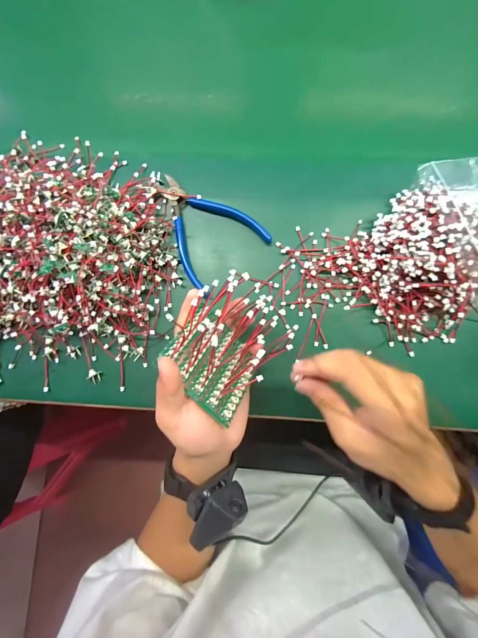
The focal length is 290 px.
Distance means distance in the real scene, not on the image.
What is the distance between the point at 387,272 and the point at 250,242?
0.503ft

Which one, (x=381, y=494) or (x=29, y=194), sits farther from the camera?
(x=29, y=194)

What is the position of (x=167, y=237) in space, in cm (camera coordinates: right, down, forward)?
(-8.5, -9.7, 34.5)

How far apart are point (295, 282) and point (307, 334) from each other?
6.0cm

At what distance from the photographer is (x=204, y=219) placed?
353mm

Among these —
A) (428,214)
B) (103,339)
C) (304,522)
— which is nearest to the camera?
(428,214)

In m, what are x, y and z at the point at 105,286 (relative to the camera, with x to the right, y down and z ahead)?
(-0.139, -0.034, 0.301)

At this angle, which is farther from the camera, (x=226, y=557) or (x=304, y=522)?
(x=304, y=522)

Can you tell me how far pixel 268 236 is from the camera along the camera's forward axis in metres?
0.325

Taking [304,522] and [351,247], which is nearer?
[351,247]

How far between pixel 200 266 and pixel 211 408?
0.166 metres

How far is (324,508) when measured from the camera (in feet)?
1.264

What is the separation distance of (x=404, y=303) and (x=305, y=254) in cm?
11.8

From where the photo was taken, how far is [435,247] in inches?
10.91

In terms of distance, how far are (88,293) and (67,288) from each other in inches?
1.20

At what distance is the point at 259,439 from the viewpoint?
45.7 cm

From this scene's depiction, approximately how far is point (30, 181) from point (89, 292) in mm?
138

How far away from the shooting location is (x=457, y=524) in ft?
0.704

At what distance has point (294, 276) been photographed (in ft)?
1.076

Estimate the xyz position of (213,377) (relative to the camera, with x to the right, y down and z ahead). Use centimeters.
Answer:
(-2.3, 5.3, 26.2)

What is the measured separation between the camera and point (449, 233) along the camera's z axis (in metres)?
0.275

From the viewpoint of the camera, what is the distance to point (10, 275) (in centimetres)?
30.4

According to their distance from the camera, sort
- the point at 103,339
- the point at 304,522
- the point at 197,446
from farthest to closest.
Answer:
1. the point at 304,522
2. the point at 103,339
3. the point at 197,446
